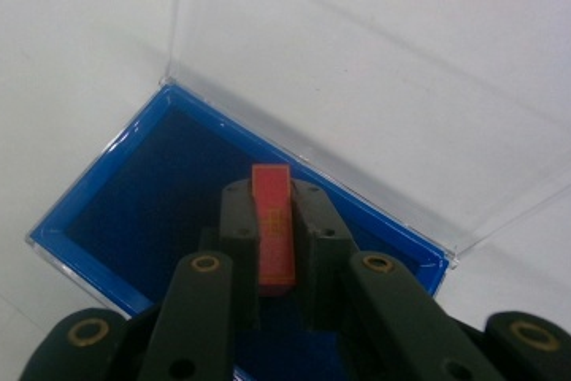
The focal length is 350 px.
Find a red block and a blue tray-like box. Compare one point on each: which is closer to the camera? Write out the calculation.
Red block: at (270, 177), depth ≈ 10.4 cm
Blue tray-like box: at (129, 218), depth ≈ 12.9 cm
Depths: 10.4 < 12.9
Closer: red block
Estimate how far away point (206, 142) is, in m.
0.141
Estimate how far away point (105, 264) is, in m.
0.123
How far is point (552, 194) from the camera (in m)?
0.156
